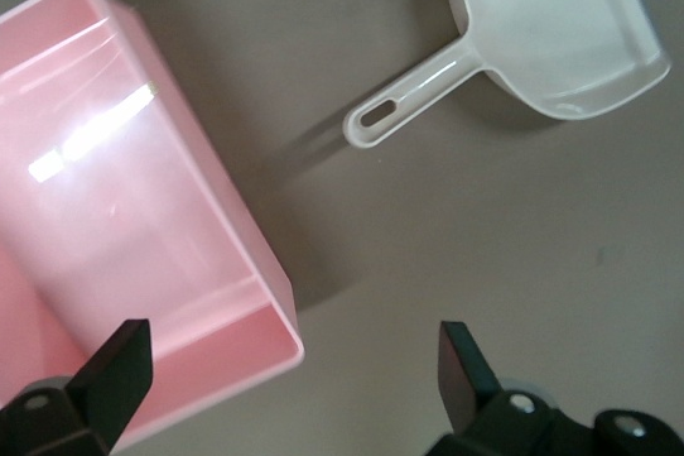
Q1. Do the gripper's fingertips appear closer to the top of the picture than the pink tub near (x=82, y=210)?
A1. No.

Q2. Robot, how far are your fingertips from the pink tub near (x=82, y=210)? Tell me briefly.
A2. Looks like 0.353 meters.

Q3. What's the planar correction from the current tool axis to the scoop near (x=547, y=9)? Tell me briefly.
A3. 0.202 meters to the right and 0.175 meters up.

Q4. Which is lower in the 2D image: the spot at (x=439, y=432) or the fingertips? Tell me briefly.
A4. In the 2D image, the spot at (x=439, y=432) appears lower than the fingertips.

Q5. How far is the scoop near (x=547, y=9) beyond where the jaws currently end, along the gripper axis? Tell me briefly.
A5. 0.276 meters.

